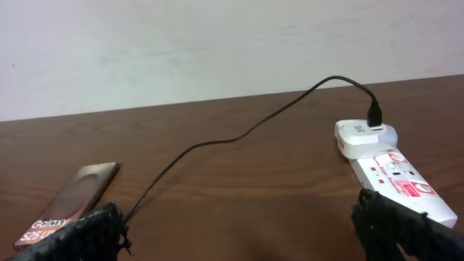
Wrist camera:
How far is it, along the gripper's heading, from the fingertips to the phone at 75,200? No need to be exact. Use a full sentence.
Ignoring sideways offset, the phone at 75,200 is ahead of the fingertips along the approach axis by 209 millimetres.
